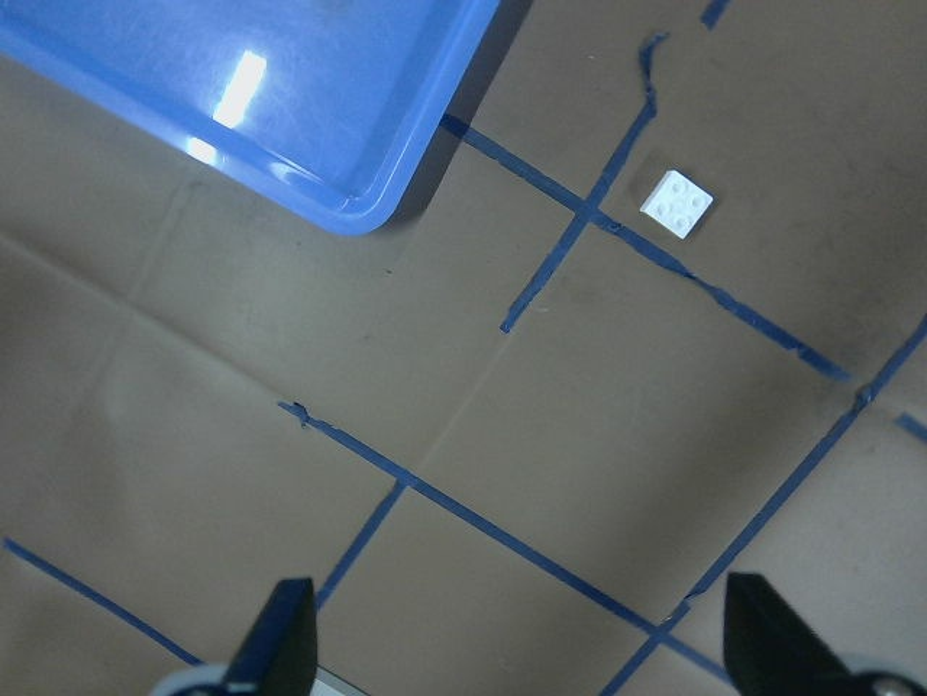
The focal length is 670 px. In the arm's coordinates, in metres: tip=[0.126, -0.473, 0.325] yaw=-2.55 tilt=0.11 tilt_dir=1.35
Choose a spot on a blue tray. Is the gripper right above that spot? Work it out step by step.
Blue tray: at (313, 100)
Going straight down, the gripper lands at: (519, 343)
Offset right in the image ≈ -0.137 m
Offset up in the image ≈ 0.171 m
Image right, in the arm's axes = (cos(yaw), sin(yaw)) = (cos(-2.55), sin(-2.55)) = (-0.830, -0.558)
Image up, in the arm's axes = (-sin(yaw), cos(yaw)) = (0.558, -0.830)
Move = offset right * image right + offset up * image up = -0.137 * (-0.830, -0.558) + 0.171 * (0.558, -0.830) = (0.209, -0.065) m
Target = tip + move = (0.126, -0.473) + (0.209, -0.065) = (0.335, -0.538) m
Length of the move = sqrt(0.209^2 + (-0.065)^2) = 0.219 m
Lined up (within 0.02 m)? 0.219 >= 0.02, so no
